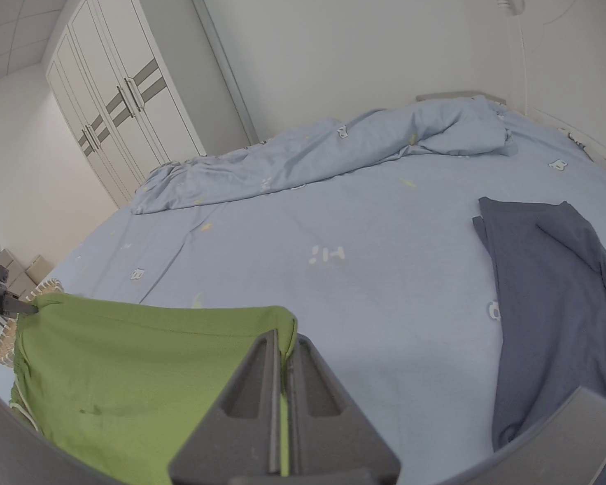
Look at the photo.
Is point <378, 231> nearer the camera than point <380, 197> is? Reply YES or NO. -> YES
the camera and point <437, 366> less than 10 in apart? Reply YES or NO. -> YES
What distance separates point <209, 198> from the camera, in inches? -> 22.7 in
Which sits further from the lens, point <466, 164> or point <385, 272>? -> point <466, 164>
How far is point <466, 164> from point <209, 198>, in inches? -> 25.6 in
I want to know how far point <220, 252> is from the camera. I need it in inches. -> 14.5 in
